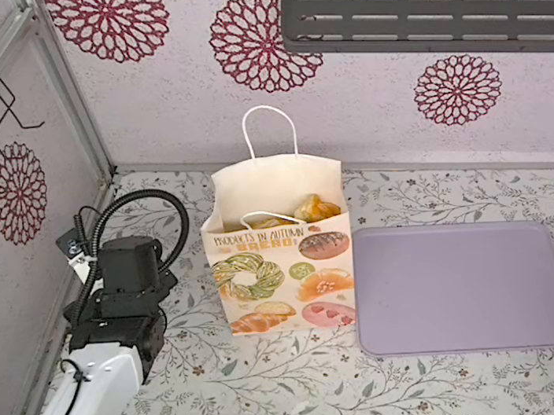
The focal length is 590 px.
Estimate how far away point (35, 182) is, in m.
1.028
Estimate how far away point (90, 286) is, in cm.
65.8
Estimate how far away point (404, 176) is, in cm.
122.6
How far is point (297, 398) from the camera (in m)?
0.921
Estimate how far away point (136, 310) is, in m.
0.665
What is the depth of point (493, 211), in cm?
117.2
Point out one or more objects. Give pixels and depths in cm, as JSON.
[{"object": "knotted golden bun", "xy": [312, 209], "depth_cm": 90.1}, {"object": "printed white paper bag", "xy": [279, 244], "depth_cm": 83.1}]
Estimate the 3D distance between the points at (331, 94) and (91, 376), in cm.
74.8
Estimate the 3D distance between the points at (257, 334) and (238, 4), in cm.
56.1
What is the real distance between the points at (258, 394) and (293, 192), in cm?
32.5
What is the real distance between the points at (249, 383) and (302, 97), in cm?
55.1
